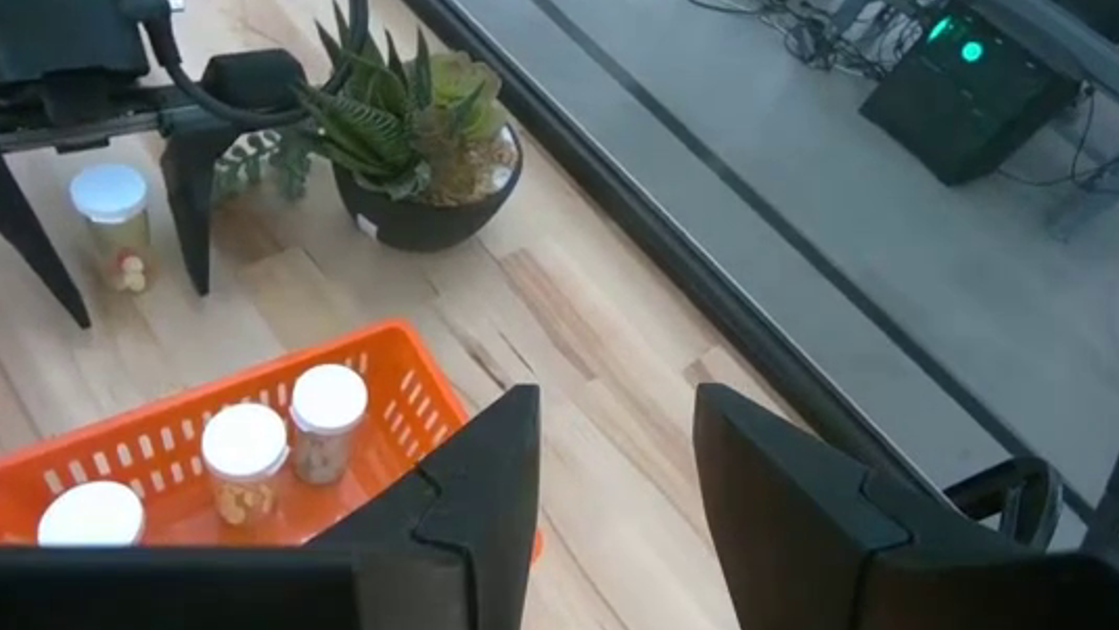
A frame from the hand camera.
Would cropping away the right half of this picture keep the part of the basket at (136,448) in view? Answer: yes
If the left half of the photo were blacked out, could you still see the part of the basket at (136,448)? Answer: no
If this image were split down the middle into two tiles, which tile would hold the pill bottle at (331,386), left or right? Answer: left
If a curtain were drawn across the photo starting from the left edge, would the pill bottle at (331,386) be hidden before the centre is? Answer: yes
